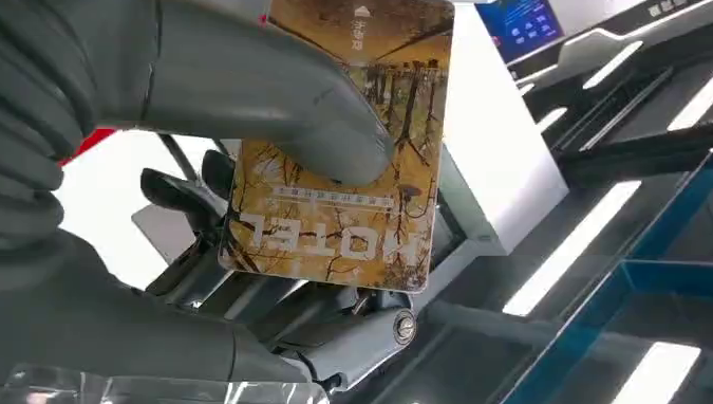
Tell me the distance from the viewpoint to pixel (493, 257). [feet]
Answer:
around 12.4 feet
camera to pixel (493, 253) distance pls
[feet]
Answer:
around 12.7 feet
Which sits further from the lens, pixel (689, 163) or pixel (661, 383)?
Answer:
pixel (689, 163)
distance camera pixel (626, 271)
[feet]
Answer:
around 7.9 feet
